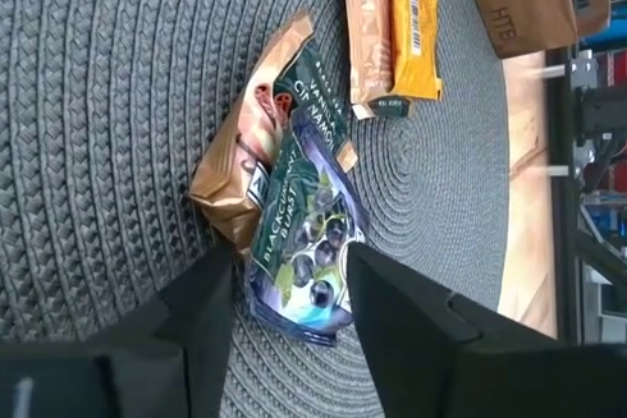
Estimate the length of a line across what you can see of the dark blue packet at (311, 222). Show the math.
Physical span ≈ 6.7 cm
Opposite edges: (291, 335), (326, 139)
Span in pixels = √((326 - 291)² + (335 - 139)²) = 199 px
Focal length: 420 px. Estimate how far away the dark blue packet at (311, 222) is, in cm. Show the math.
Depth = focal length × physical span / span in pixels = 420 × 6.7 / 199 = 14.1 cm
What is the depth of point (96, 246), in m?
0.094
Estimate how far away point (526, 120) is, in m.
0.386
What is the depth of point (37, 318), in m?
0.086
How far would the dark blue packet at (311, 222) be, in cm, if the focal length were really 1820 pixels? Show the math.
Depth = focal length × physical span / span in pixels = 1820 × 6.7 / 199 = 61.3 cm
